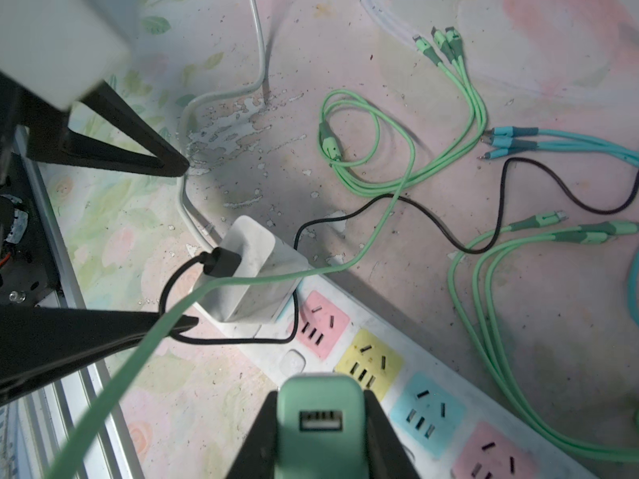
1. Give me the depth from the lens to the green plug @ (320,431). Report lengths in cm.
Depth: 7.4 cm.
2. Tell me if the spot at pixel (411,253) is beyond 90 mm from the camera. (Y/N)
Y
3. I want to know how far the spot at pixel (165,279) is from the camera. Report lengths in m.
Somewhere near 0.258 m.
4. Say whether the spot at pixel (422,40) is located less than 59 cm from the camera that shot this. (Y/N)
Y
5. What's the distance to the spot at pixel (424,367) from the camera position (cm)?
Maybe 16.9 cm.
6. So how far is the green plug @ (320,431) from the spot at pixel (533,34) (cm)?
roughly 34.0 cm
